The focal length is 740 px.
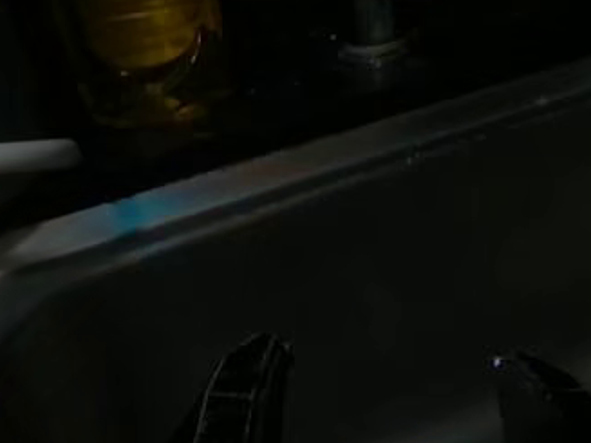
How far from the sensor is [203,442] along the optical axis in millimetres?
81

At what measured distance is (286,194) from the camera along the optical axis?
0.364 metres

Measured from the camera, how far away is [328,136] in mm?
383

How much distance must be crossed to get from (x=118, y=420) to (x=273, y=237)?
0.112 meters

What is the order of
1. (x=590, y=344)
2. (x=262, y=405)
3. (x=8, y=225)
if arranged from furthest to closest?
(x=590, y=344), (x=8, y=225), (x=262, y=405)

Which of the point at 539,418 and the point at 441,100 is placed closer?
the point at 539,418

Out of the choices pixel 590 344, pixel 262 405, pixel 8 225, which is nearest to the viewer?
pixel 262 405

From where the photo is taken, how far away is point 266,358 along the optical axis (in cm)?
9.8

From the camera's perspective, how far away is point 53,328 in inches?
12.71

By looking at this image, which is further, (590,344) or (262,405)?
(590,344)

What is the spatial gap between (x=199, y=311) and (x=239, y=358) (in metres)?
0.264

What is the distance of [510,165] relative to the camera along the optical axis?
0.396 meters

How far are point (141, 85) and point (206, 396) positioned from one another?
324 mm

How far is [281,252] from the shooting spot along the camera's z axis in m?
0.366

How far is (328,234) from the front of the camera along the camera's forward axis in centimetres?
37.3

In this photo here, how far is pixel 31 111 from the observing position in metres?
0.344

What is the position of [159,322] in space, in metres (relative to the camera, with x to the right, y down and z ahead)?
(-0.064, 0.048, 0.351)

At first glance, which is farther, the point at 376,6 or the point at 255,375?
the point at 376,6

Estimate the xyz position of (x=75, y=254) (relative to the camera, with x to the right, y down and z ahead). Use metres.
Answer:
(-0.099, 0.015, 0.339)

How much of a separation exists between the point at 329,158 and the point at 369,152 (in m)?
0.021

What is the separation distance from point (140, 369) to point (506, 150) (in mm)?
220

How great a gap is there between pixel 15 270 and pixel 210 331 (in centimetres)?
9.4

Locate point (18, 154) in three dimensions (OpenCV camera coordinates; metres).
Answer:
(-0.105, -0.025, 0.290)
